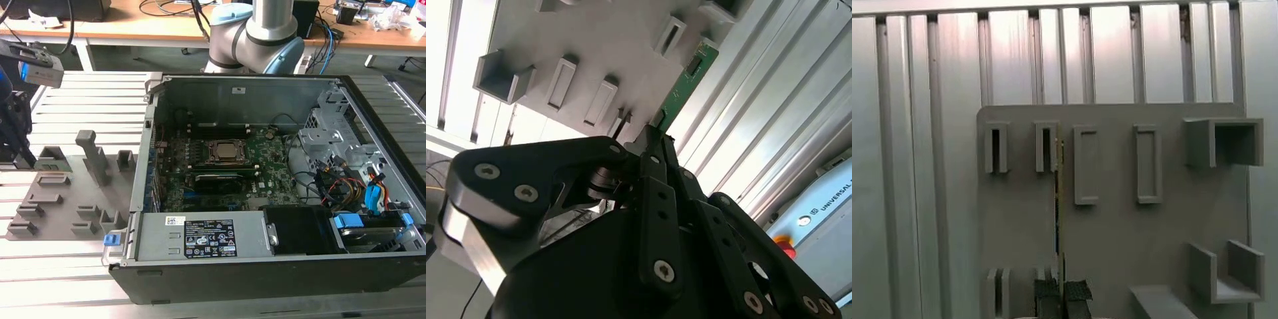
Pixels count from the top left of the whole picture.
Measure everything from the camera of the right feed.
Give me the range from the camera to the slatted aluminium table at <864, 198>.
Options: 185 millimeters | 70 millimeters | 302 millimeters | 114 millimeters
302 millimeters
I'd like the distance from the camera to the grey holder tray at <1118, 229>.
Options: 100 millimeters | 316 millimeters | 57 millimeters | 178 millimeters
316 millimeters
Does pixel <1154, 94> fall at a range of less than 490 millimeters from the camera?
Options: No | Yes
Yes
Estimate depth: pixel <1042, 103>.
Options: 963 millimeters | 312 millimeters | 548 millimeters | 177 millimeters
312 millimeters
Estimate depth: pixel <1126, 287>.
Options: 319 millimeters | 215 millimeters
319 millimeters
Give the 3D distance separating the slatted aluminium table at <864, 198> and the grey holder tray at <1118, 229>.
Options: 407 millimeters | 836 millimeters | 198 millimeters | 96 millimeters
198 millimeters
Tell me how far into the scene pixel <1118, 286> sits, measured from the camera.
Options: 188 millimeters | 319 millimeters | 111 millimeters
319 millimeters
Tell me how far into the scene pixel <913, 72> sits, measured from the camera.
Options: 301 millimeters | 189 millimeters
301 millimeters
